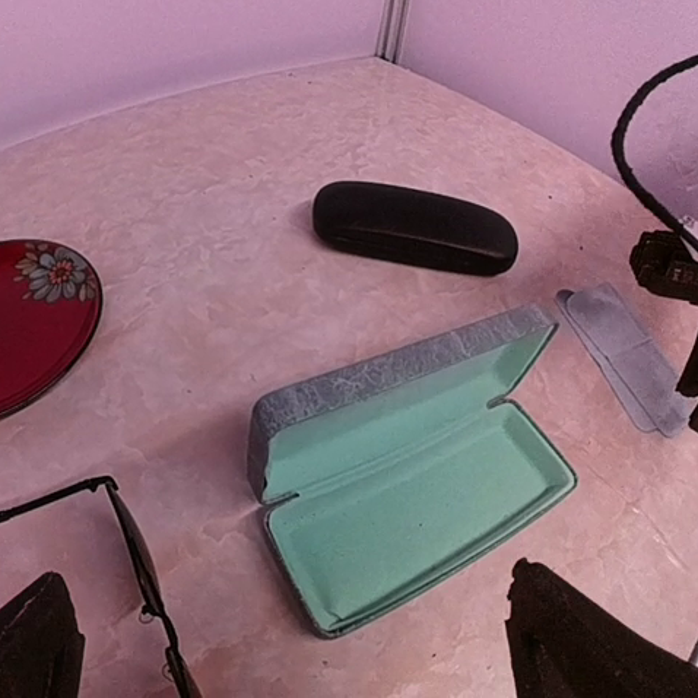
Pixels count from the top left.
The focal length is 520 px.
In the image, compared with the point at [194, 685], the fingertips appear higher.
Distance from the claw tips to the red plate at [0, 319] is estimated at 29 centimeters.
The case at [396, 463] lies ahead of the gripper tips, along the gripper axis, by 14 centimeters.
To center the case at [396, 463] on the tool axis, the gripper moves 5 centimeters to the right and 8 centimeters down.
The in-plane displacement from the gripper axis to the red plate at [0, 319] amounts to 19 centimeters to the left and 3 centimeters down.
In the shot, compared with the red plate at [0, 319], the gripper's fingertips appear lower.
